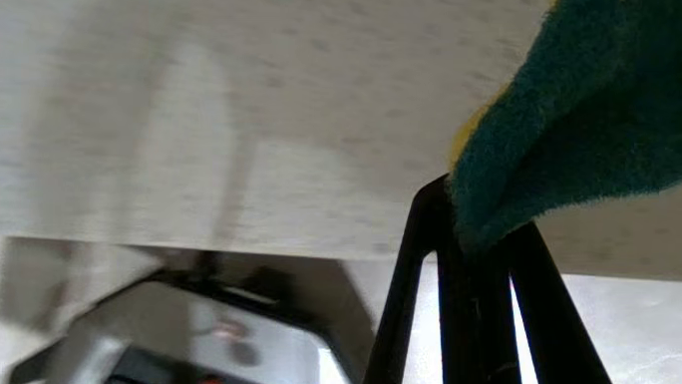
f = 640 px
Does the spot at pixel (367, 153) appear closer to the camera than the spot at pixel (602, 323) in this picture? yes
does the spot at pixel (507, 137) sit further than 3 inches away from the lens yes
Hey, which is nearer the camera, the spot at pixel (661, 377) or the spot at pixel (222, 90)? the spot at pixel (222, 90)
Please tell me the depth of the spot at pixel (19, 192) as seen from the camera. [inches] about 9 inches
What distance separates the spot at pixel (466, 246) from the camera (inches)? about 4 inches
